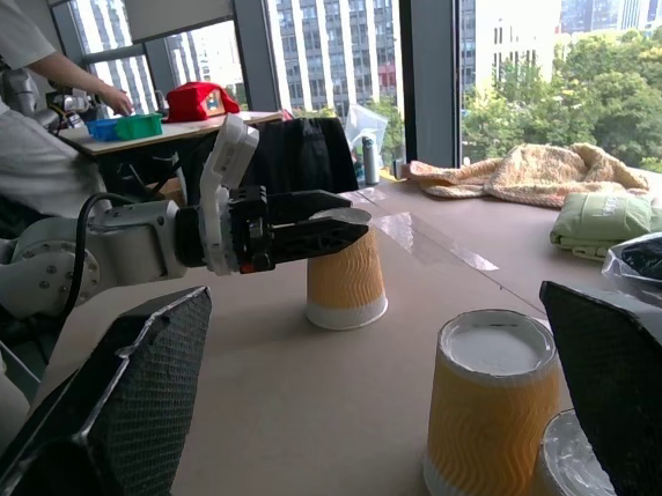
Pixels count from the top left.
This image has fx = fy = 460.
depth of the point at 505,294 (m): 0.410
measured distance the point at 649,412 to the point at 633,212 (m): 0.444
the point at 633,212 depth (m): 0.434
sensor-to-point at 2,311 distance (m): 0.309
the point at 101,227 depth (from camera) (m): 0.330
estimated depth of the point at 494,405 (m): 0.193
